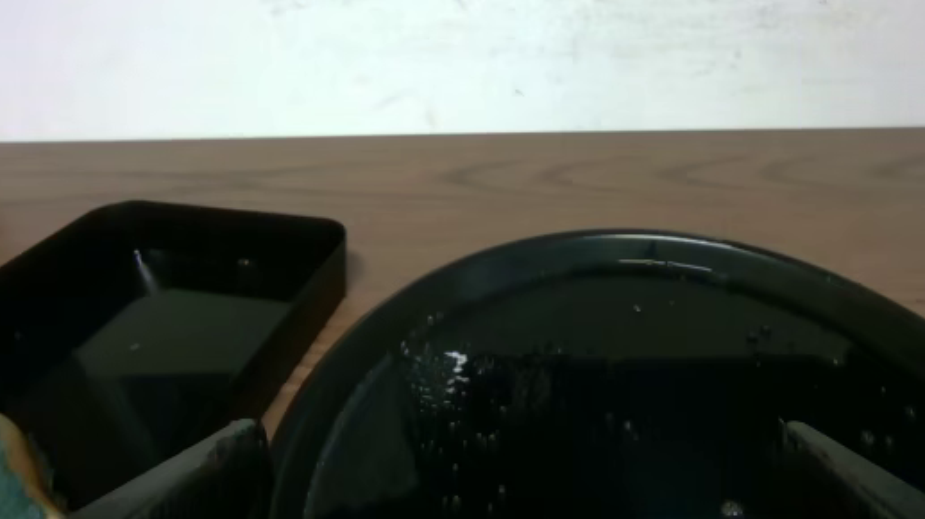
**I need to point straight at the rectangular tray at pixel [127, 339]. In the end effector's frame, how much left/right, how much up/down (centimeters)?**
Left by 23.9 centimeters / down by 13.3 centimeters

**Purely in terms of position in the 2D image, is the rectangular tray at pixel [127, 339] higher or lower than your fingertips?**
Higher

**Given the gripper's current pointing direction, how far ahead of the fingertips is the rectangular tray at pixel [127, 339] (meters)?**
About 0.220 meters

